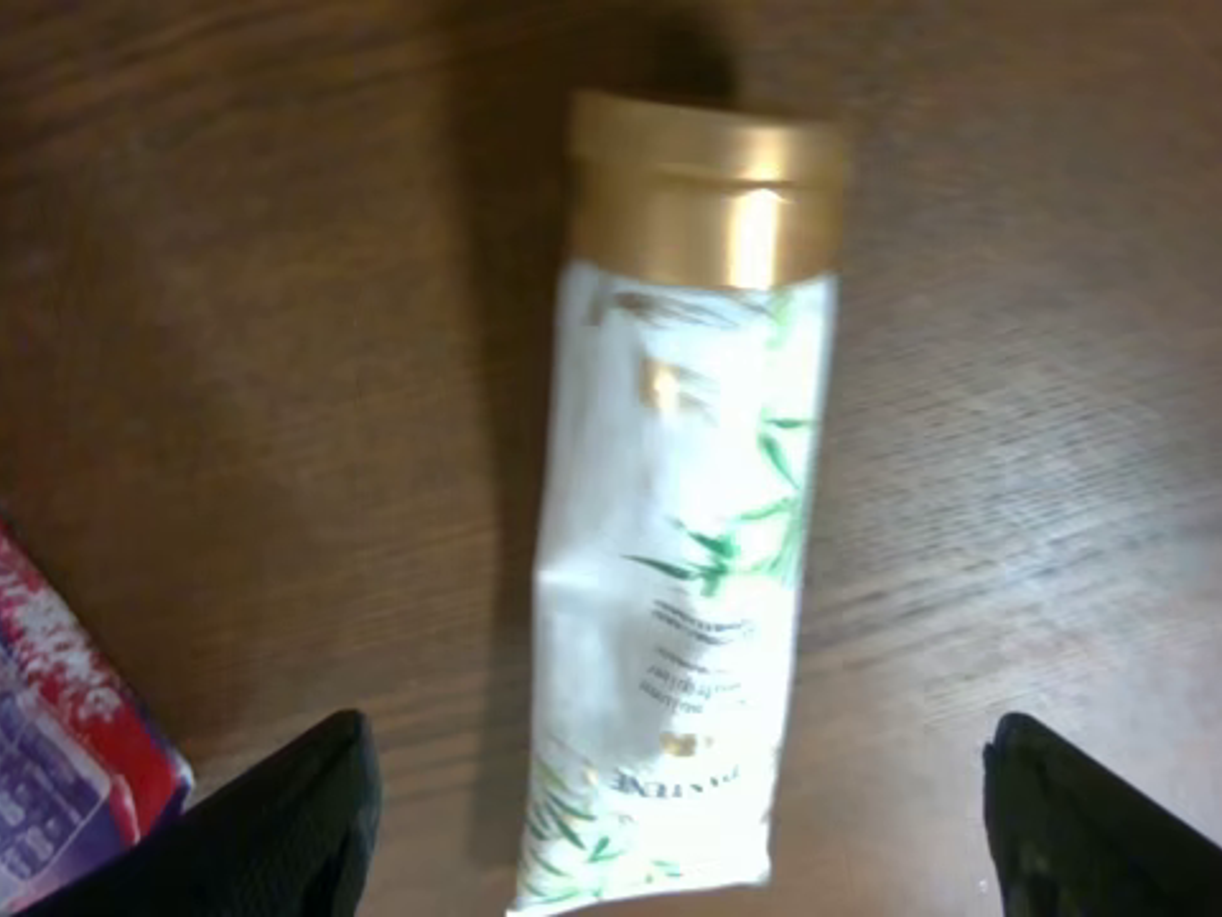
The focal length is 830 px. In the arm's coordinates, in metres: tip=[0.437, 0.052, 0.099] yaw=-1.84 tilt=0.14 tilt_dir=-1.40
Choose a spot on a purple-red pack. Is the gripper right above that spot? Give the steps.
Purple-red pack: pixel (26, 775)
Going straight down, the gripper lands at: (629, 517)
Gap right in the picture ≈ -0.120 m
Gap up in the picture ≈ -0.051 m
Picture right, in the arm's axes = (cos(yaw), sin(yaw)) = (cos(-1.84), sin(-1.84)) = (-0.266, -0.964)
Picture up, in the arm's axes = (-sin(yaw), cos(yaw)) = (0.964, -0.266)
Move = gap right * picture right + gap up * picture up = -0.120 * (-0.266, -0.964) + (-0.051) * (0.964, -0.266) = (-0.017, 0.129) m
Goal = tip + move = (0.437, 0.052) + (-0.017, 0.129) = (0.420, 0.181) m
Length of the move = sqrt((-0.017)^2 + 0.129^2) = 0.130 m
Lined up (within 0.02 m)? 0.130 >= 0.02, so no
